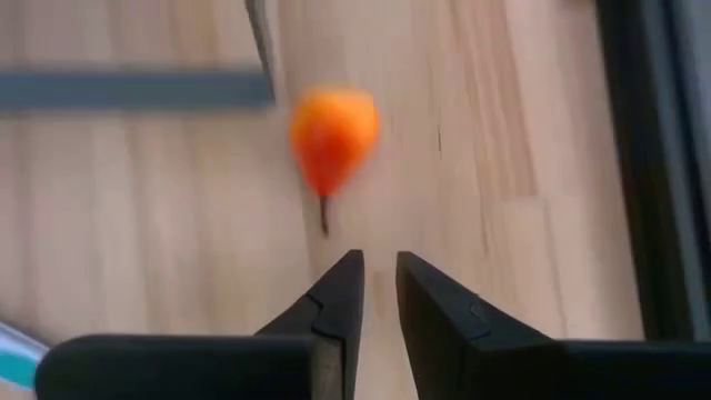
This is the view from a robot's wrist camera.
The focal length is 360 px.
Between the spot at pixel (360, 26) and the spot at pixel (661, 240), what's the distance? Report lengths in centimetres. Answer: 14.3 cm
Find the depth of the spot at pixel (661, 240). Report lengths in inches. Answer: 5.4 in
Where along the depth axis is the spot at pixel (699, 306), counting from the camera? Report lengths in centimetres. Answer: 13.2 cm
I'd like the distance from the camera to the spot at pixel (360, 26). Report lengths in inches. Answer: 5.4 in
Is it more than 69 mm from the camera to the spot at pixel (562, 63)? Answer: yep
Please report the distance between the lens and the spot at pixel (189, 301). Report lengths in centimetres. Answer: 12.3 cm
